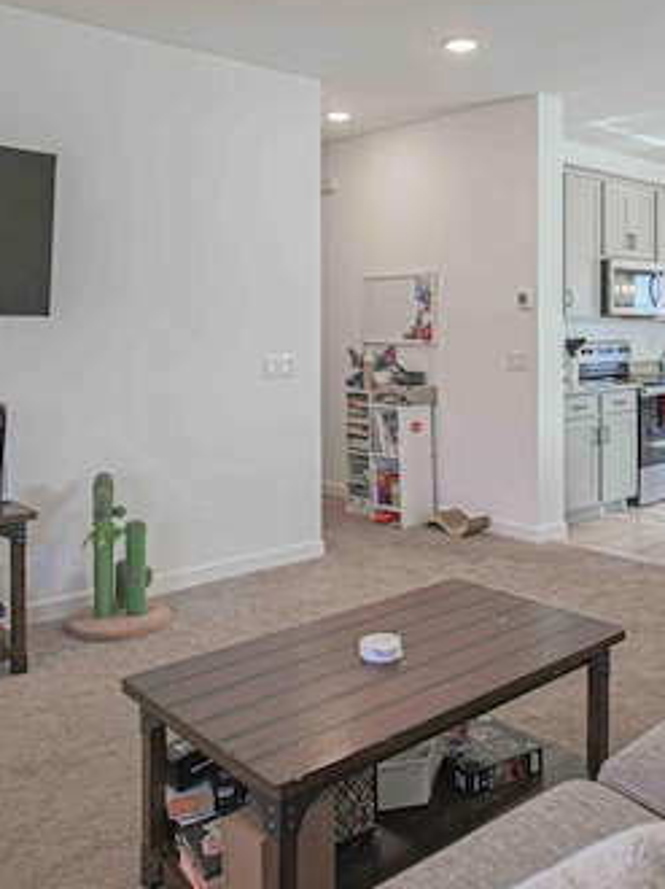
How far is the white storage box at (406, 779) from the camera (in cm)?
204.1
